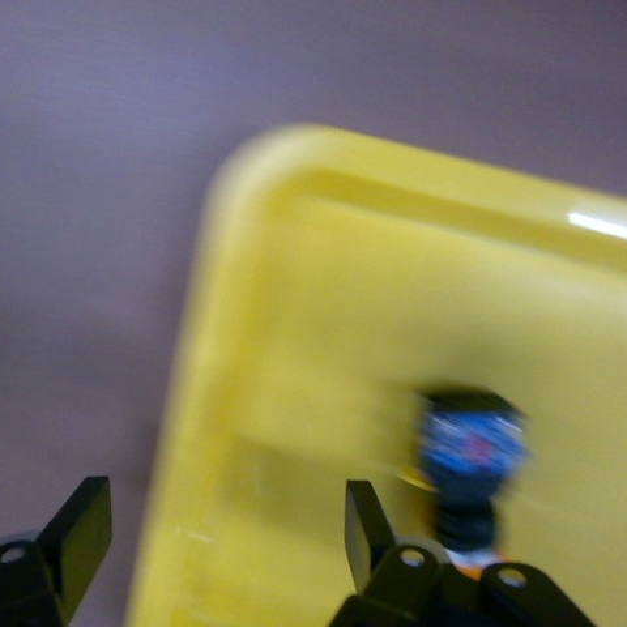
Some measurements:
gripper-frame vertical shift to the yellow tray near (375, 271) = 72 millimeters up.
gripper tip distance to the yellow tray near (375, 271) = 110 millimeters.
